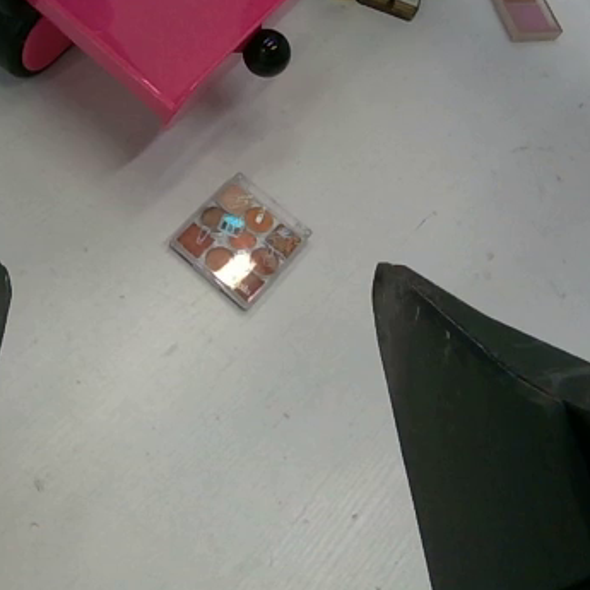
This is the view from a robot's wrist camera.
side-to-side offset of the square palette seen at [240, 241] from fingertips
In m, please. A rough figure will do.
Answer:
0.02m right
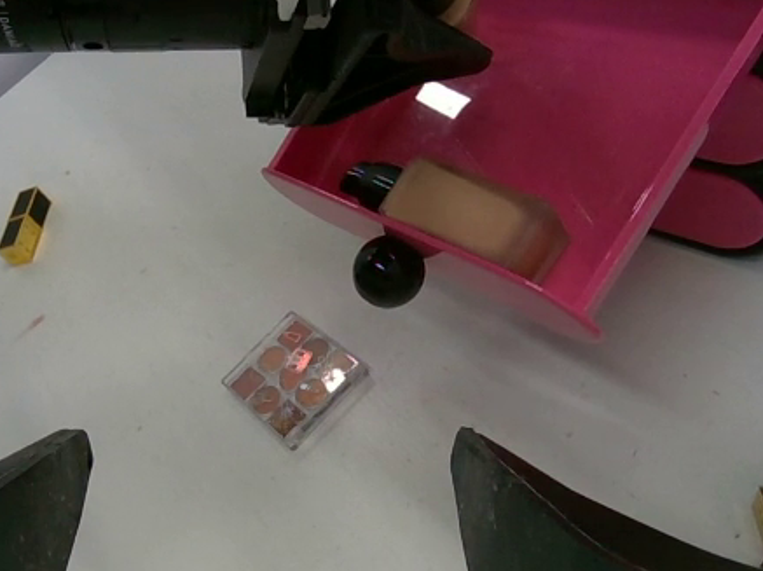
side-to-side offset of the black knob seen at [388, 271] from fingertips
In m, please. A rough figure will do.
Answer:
0.04m right
